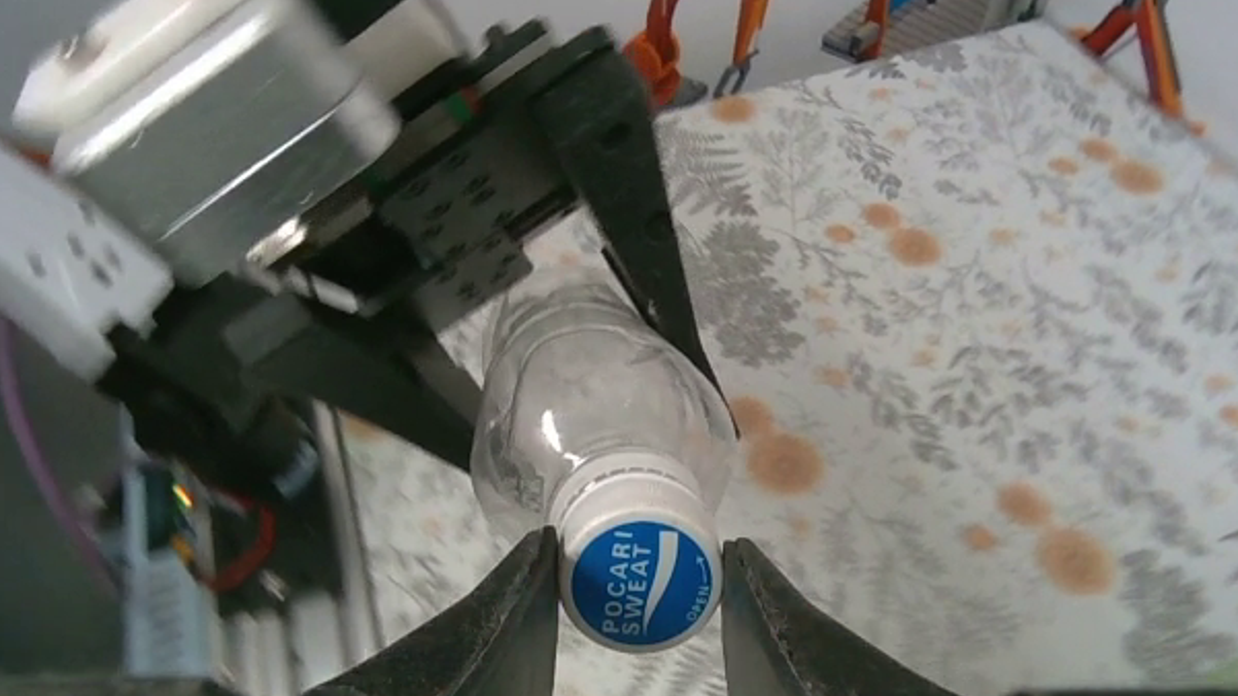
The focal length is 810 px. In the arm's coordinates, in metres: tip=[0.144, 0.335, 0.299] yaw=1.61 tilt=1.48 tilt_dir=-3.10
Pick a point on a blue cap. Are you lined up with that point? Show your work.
Blue cap: pixel (639, 581)
Spot straight below the gripper: (641, 551)
Offset right in the picture ≈ 0.000 m
Offset up in the picture ≈ -0.007 m
Picture right, in the arm's axes = (cos(yaw), sin(yaw)) = (cos(1.61), sin(1.61)) = (-0.039, 0.999)
Picture up, in the arm's axes = (-sin(yaw), cos(yaw)) = (-0.999, -0.039)
Move = offset right × picture right + offset up × picture up = 0.000 × (-0.039, 0.999) + (-0.007) × (-0.999, -0.039) = (0.007, 0.000) m
New position = tip + move = (0.144, 0.335) + (0.007, 0.000) = (0.151, 0.335) m
Distance to move = √(0.007² + 0.000²) = 0.007 m
Lined up (within 0.02 m)? 0.007 < 0.02, so yes
